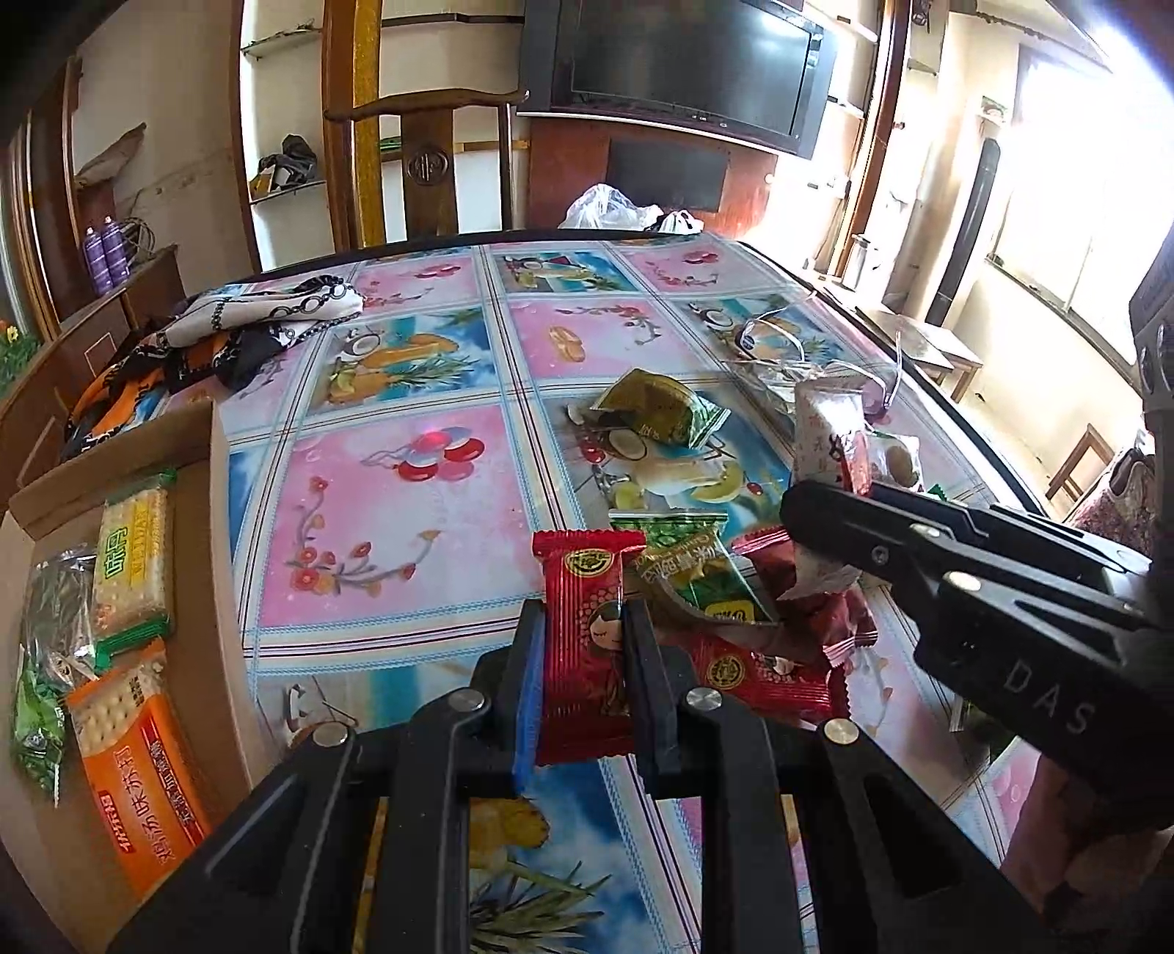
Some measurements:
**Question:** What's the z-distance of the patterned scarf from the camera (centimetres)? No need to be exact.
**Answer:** 27 centimetres

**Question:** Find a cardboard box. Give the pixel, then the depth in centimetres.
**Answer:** (213, 514), 15 centimetres

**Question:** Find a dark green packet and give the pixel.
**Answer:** (654, 412)

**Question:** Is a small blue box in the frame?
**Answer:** no

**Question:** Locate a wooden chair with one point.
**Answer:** (426, 147)

